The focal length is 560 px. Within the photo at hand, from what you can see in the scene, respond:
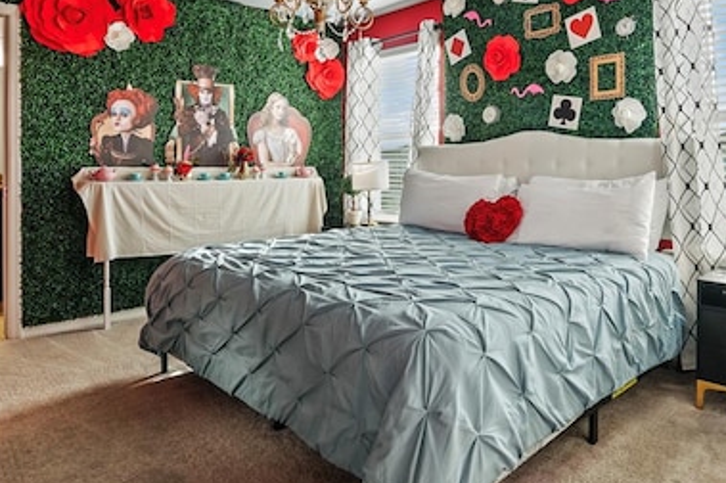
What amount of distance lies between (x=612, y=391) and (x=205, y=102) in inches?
145

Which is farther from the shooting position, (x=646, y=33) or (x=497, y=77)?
(x=497, y=77)

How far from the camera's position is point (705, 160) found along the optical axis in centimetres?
293

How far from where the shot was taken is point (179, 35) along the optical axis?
4.37m

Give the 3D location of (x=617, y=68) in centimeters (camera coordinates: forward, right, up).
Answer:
(334, 158, 108)

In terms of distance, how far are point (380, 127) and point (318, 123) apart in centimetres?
61

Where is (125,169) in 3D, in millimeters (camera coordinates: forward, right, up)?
(4202, -1751, 546)

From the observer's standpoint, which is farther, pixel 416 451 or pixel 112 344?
pixel 112 344

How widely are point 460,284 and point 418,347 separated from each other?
1.85 feet

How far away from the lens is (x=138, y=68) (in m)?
4.21

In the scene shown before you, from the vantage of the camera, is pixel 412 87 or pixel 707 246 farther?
pixel 412 87

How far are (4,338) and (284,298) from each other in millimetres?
2793

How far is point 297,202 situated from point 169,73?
1449 millimetres

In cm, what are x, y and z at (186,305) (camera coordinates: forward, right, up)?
(264, -80, -28)

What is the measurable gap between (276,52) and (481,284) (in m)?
3.63

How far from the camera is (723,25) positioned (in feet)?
9.53

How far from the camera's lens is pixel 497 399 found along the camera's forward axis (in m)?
1.70

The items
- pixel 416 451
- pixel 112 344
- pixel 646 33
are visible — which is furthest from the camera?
pixel 112 344

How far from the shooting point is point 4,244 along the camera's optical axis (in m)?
3.87

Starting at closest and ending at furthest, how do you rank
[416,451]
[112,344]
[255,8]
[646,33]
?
[416,451] → [646,33] → [112,344] → [255,8]

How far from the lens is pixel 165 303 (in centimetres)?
281

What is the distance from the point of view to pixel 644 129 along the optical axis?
328cm

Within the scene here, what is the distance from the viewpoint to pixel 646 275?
8.57 ft
